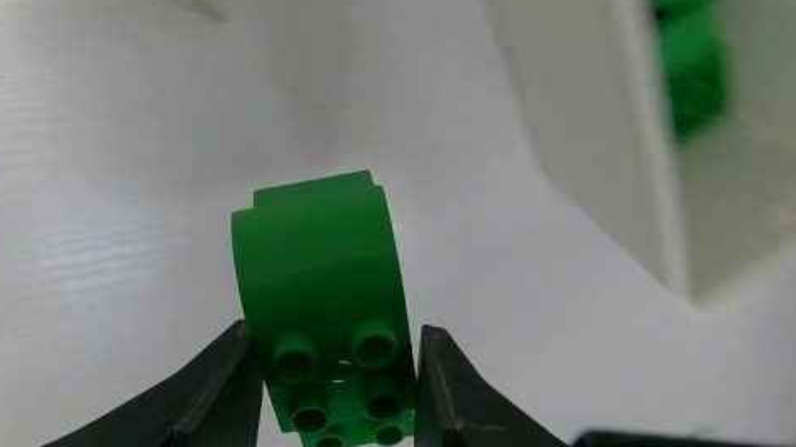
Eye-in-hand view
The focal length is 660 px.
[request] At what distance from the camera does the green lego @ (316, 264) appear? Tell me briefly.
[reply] About 5.0 in from the camera.
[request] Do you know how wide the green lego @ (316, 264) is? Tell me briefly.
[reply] Looks like 1.2 in.
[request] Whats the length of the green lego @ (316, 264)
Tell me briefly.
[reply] 2.4 in end to end.
